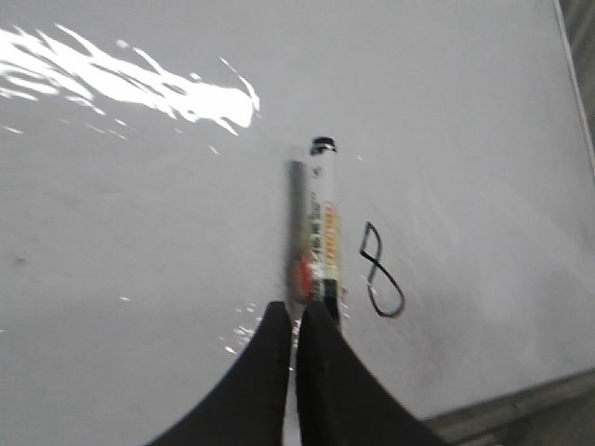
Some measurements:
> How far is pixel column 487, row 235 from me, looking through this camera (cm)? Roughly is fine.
40
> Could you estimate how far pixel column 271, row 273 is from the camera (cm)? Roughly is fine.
25
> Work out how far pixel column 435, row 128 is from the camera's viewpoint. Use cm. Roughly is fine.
38
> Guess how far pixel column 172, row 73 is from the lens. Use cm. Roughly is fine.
23
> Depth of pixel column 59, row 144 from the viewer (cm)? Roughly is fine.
19
